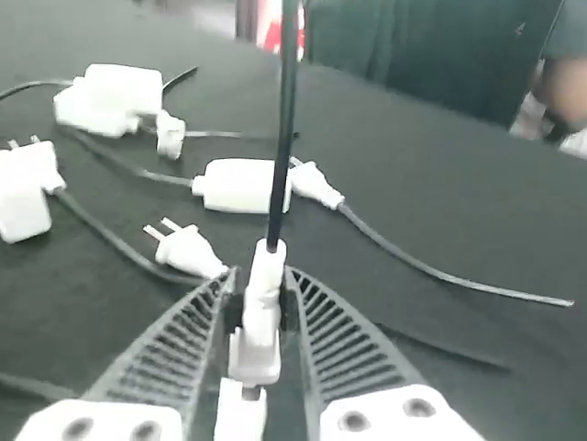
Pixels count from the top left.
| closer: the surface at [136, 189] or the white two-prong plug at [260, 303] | the white two-prong plug at [260, 303] |
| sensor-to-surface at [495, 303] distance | 21.0 centimetres |
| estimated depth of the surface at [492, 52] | 55.3 centimetres |
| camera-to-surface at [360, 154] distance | 29.6 centimetres |
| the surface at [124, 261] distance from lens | 19.9 centimetres |
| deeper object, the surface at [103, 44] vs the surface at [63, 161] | the surface at [103, 44] |
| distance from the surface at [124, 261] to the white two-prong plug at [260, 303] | 10.5 centimetres |
